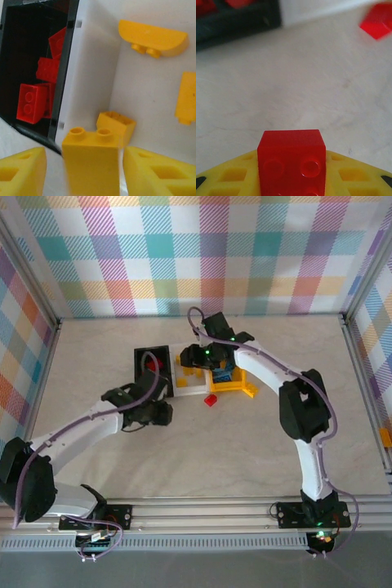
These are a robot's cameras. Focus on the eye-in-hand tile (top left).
The black bin near 16,40 sits 19.8 cm from the gripper's fingertips.
To be in line with the yellow brick near 90,158, the fingertips should slide 0.3 cm to the right.
